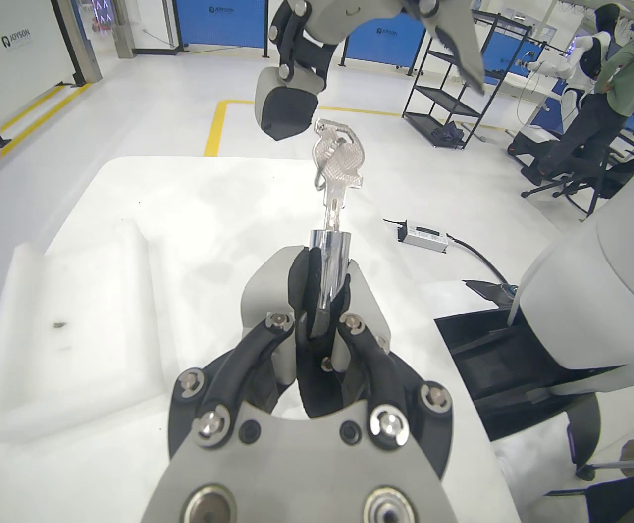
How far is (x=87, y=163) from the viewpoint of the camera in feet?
5.207

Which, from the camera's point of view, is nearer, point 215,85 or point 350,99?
point 215,85

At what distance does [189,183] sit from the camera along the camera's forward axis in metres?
0.499

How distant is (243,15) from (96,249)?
5332mm

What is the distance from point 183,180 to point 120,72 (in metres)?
4.086

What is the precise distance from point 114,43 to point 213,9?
165.9 centimetres

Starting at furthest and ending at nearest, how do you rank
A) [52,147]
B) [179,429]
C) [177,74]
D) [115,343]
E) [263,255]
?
1. [177,74]
2. [52,147]
3. [263,255]
4. [115,343]
5. [179,429]

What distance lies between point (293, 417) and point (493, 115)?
514.3cm

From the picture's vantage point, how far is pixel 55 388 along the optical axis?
226mm

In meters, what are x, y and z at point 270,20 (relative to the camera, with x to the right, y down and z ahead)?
(-0.558, -4.153, 3.743)

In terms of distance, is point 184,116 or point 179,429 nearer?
point 179,429

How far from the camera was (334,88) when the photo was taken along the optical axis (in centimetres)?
325.4

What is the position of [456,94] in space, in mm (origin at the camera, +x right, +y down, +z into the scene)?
(2619, -2927, 3834)

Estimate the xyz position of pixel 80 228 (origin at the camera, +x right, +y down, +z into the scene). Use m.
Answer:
(-0.384, -0.065, 0.387)

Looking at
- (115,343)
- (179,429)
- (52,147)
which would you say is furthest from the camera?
(52,147)

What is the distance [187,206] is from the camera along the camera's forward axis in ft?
1.489

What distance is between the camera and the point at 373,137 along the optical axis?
2.366 metres

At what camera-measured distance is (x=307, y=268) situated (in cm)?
11.3

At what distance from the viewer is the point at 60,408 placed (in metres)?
0.217

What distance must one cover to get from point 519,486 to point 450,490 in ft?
1.442

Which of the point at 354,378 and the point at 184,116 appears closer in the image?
the point at 354,378

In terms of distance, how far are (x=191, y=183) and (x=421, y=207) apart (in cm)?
163.4

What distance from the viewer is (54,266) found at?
1.040 feet
